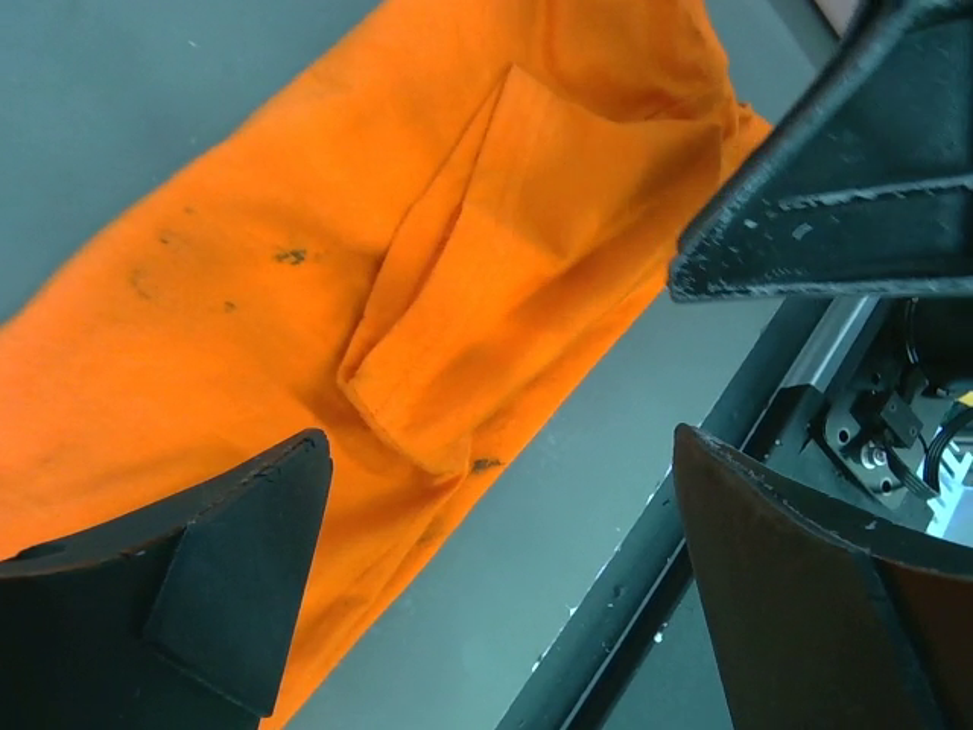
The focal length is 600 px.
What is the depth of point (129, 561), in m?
0.07
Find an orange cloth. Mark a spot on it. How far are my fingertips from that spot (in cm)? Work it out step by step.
Where the fingertips would meet: pixel (497, 442), depth ~ 14.9 cm
Orange cloth: pixel (400, 265), depth ~ 20.8 cm
Forward = object depth - fingertip depth = 20.8 - 14.9 = 5.9 cm
Right of the fingertips ~ -3.4 cm
Down from the fingertips ~ -5.4 cm
Distance = sqrt(forward**2 + right**2 + down**2) = sqrt(5.9**2 + (-3.4)**2 + (-5.4)**2) = 8.7 cm
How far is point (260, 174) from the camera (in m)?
0.19
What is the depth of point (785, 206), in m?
0.15
